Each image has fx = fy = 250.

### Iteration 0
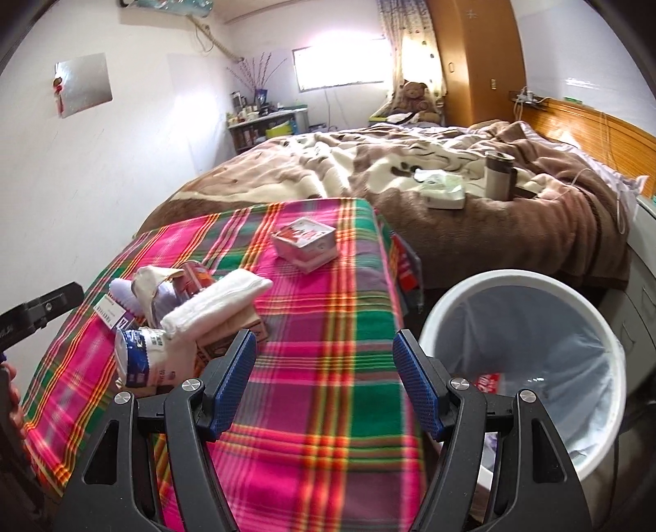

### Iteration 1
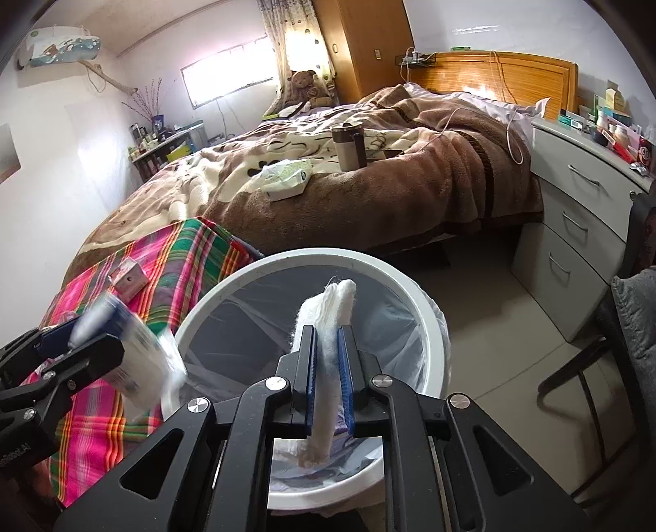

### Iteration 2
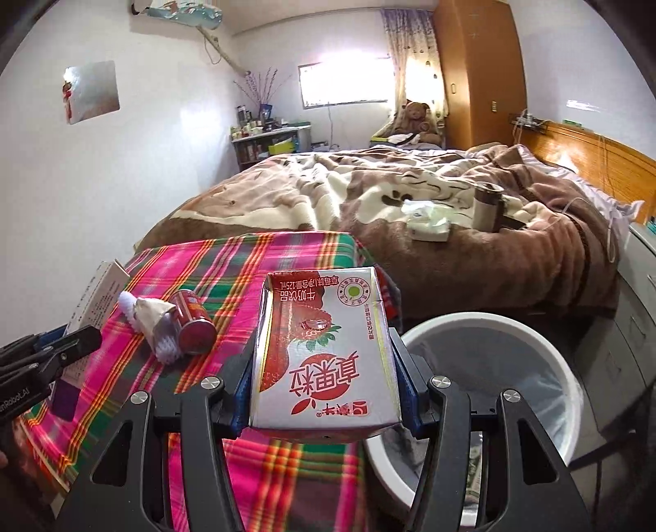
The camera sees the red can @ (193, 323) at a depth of 251 mm.
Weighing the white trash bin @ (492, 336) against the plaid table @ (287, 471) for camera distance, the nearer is the plaid table.
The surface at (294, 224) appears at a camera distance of 678 mm.
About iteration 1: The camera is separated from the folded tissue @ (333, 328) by 124 mm.
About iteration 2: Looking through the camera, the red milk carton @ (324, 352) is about 87 mm away.
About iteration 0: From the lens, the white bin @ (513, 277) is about 221 mm away.
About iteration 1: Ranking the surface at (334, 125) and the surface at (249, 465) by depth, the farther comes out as the surface at (334, 125).
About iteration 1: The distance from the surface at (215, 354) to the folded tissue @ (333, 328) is 185 mm.
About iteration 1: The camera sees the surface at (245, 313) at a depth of 276 mm.
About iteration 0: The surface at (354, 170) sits 755 mm from the camera.
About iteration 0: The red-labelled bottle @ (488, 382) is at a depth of 225 mm.
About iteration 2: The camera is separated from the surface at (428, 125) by 1992 mm.
